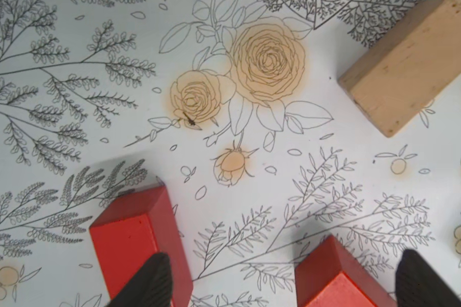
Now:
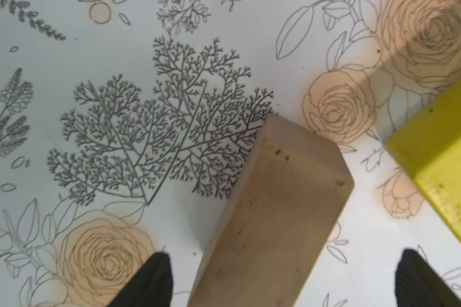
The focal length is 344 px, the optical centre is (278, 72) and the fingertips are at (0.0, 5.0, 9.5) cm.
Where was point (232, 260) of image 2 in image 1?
[396, 63]
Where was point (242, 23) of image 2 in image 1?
out of view
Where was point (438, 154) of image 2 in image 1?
out of view
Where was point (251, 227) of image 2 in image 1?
[411, 48]
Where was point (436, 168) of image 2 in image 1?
out of view
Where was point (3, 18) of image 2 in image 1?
out of view
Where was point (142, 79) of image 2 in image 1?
out of view
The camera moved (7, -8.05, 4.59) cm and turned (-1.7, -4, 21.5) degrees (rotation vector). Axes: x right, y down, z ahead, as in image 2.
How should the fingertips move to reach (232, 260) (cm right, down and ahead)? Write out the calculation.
In image 1: (396, 63)
Lens distortion: small
Corrected for the turn = (396, 63) rotated by (1.7, 4, -21.5) degrees = (409, 4)
Shift in y = 4 − 260 = -256 px
Pixels from centre = 4 − 72 = -68 px
Depth = (focal length × move down − pixels from centre × move ahead) ÷ shift = (344 × (-8.05) − (-68) × 4.59) ÷ (-256) = (-2769.2 − (-312.12)) ÷ (-256) = -2457.08 ÷ (-256) = 9.6 cm
Right of the camera ≈ -1.3 cm
Down from the camera ≈ 4.9 cm
Offset = (right, down, depth) − fingertips = (-1.3, 4.9, 9.6) − (0.0, 5.0, 9.5) = (-1.3, -0.1, 0.1) cm
Is that point where the fingertips would close? yes
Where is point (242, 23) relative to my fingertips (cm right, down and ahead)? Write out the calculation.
In image 1: out of view, so can't triangulate
Depth ≈ 12.1 cm
Right of the camera = (x − centre x) × depth ÷ focal length = (242 − 278) × 12.1 ÷ 344 = -1.3 cm
Down from the camera = (y − centre y) × depth ÷ focal length = (23 − 72) × 12.1 ÷ 344 = -1.7 cm
Offset = (right, down, depth) − fingertips = (-1.3, -1.7, 12.1) − (0.0, 5.0, 9.5) = (-1.3, -6.7, 2.6) cm
Is that point where the fingertips would close? no
